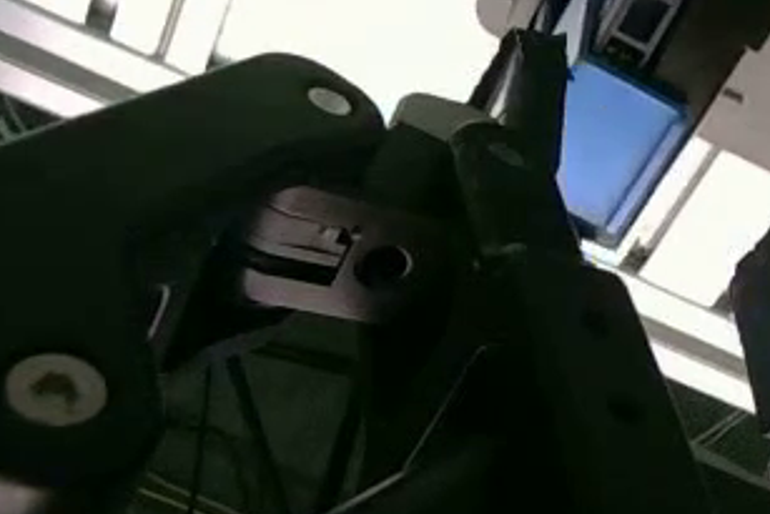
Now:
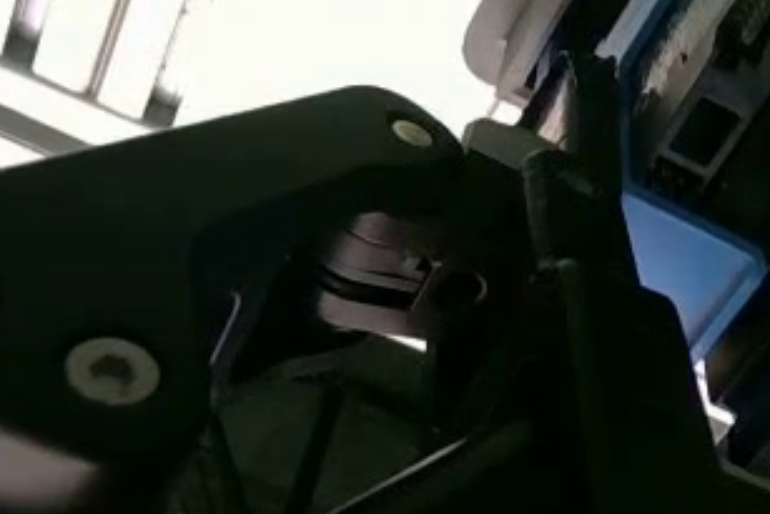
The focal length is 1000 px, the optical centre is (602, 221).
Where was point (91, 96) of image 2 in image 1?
[159, 58]
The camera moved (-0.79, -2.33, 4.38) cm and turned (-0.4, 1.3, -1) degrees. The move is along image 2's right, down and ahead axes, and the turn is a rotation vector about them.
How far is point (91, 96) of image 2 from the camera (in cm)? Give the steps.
In image 1: (159, 58)
Lens distortion: small
With the camera's turn undone = (159, 58) rotated by (0.4, -1.3, 1) degrees = (134, 41)
Disparity in y = 41 - 96 = -55 px
Pixels from centre = 41 - 221 = -180 px
Depth = (focal length * move down - pixels from centre * move ahead) / disparity = (1000 * (-2.33) - (-180) * 4.38) / (-55) = (-2330 - (-788.4)) / (-55) = -1541.6 / (-55) = 28.0 cm
